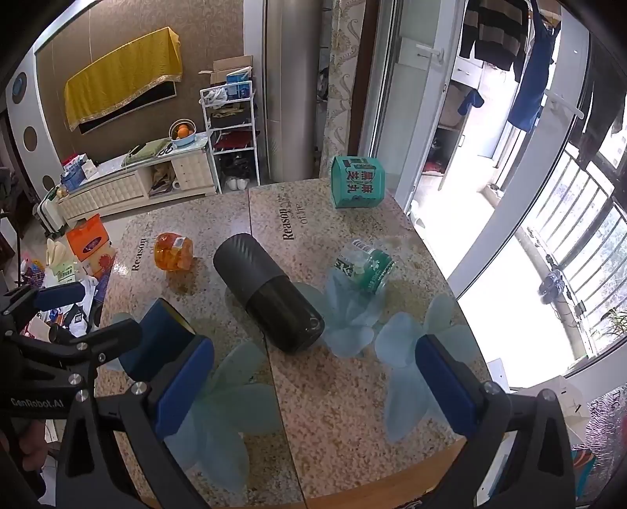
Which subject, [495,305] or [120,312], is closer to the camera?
[120,312]

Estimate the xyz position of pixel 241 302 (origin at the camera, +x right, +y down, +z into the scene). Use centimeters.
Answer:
(-9.8, 4.6, 30.3)

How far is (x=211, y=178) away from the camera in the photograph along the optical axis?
1.53 metres

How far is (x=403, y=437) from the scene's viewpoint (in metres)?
0.24

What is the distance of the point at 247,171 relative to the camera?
64.43 inches

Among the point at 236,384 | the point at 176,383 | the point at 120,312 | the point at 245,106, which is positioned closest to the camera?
the point at 176,383

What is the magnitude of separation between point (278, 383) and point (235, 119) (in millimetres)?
1515

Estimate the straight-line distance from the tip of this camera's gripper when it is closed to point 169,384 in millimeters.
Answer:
82

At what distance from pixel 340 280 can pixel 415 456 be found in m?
0.30

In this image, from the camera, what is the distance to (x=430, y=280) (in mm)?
395

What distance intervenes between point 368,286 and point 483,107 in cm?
207.8

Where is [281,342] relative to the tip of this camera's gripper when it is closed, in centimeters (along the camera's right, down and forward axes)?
(-4.1, 5.3, 14.4)

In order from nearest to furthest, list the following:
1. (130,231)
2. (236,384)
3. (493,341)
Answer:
1. (236,384)
2. (130,231)
3. (493,341)

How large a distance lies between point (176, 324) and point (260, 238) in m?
0.23

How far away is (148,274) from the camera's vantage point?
14.68 inches

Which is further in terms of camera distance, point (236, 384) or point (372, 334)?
point (372, 334)

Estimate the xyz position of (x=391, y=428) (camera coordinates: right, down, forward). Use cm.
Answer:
(9.9, 21.0, 25.2)

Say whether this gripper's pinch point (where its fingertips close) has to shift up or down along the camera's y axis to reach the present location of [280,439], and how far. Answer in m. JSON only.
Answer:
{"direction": "down", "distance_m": 0.178}

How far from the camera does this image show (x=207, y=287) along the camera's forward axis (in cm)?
36.6

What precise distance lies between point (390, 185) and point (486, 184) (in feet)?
3.98

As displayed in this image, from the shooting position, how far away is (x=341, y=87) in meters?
1.09

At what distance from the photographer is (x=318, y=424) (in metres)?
0.26

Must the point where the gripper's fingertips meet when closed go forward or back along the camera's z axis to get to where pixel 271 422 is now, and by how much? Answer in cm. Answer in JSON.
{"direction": "forward", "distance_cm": 12.5}

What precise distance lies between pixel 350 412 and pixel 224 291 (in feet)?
0.85

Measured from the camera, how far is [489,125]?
4.671 ft

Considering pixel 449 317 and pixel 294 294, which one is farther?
pixel 449 317

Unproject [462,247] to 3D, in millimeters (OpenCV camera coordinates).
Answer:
(1073, -147, 1531)
